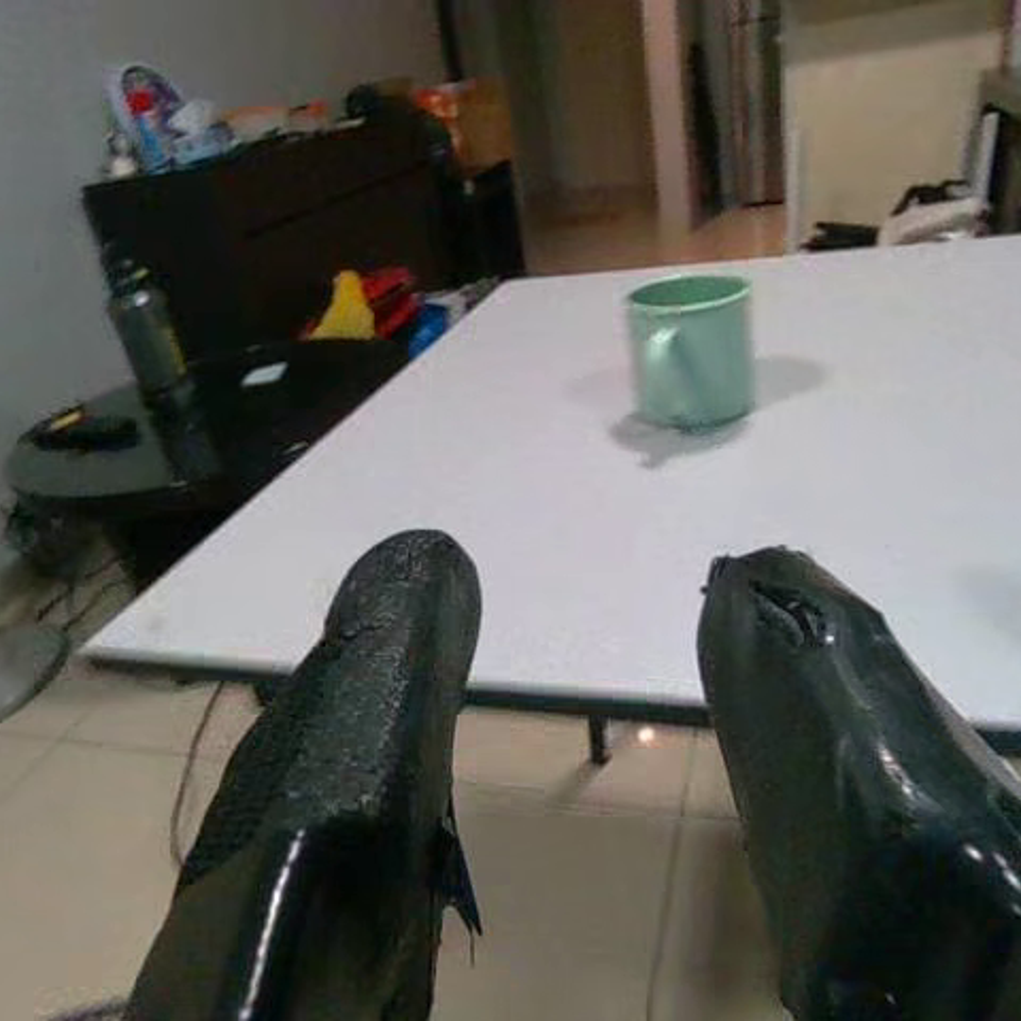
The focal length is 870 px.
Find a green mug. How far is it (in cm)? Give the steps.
Location: (692, 352)
Edge pixels: (631, 356), (752, 349)
Span in the image = √((752 - 631)² + (356 - 349)²) = 121 px
Real span ≈ 7.1 cm
Distance = focal length × real span / span in the image = 870 × 7.1 / 121 = 51.0 cm
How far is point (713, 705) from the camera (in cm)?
9.4
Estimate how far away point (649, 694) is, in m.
0.32
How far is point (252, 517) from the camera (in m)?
0.54
